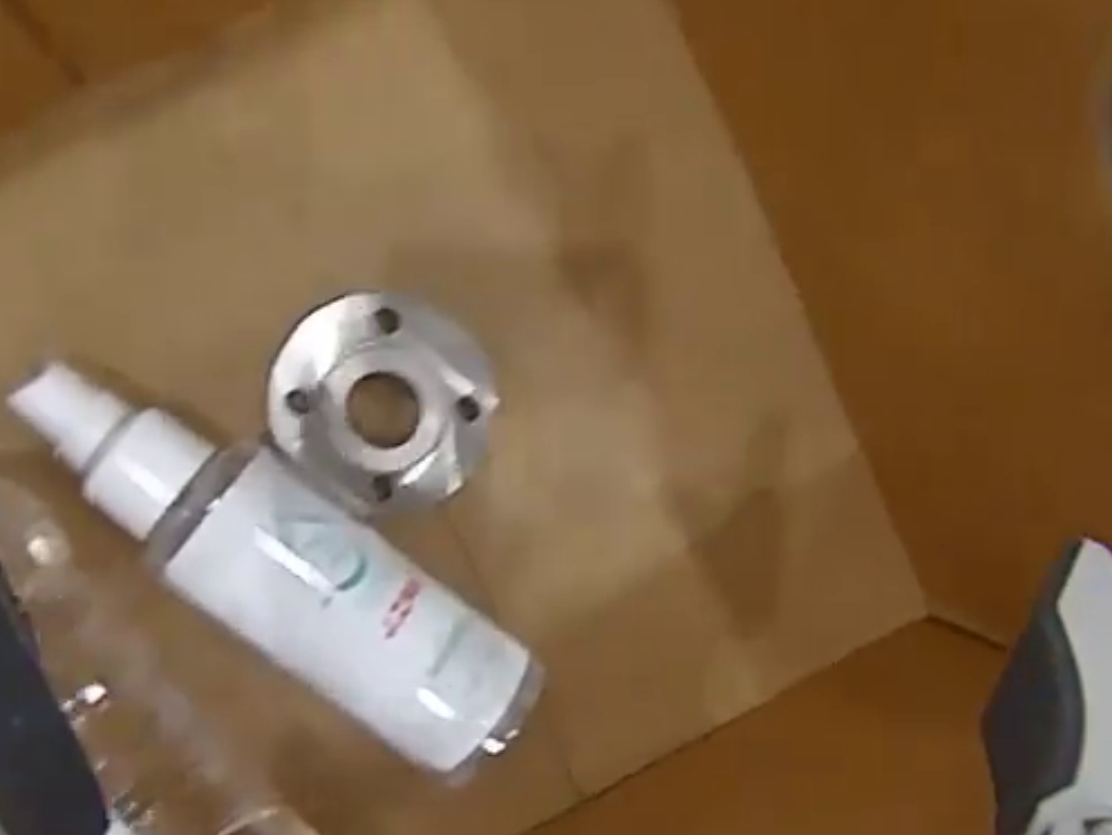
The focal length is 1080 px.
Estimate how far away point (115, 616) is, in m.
0.261
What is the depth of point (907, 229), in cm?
22.9
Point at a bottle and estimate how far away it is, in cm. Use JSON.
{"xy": [236, 533], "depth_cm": 23.7}
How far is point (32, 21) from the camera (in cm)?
20.3
